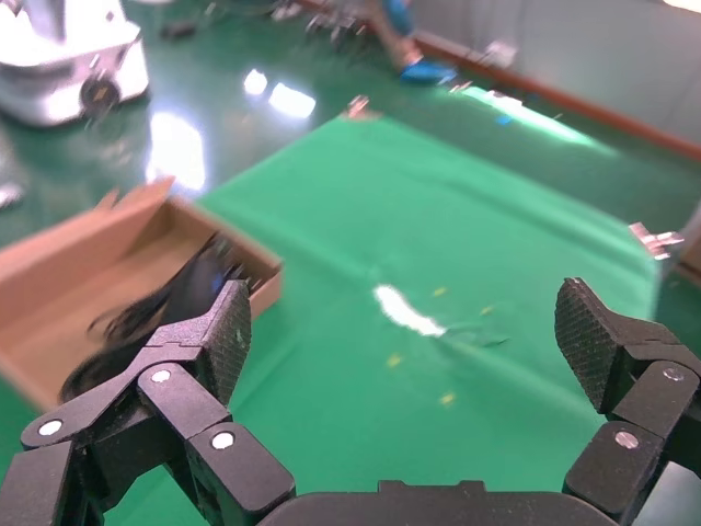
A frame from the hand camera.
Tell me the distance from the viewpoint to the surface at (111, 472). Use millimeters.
About 99 millimeters.
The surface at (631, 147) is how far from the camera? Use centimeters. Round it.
About 285 centimeters.
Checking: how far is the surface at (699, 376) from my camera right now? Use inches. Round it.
About 4 inches.
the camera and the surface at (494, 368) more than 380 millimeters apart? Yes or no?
Yes.
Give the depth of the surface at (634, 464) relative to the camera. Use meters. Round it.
About 0.07 meters.
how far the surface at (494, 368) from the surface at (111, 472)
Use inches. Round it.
About 19 inches.
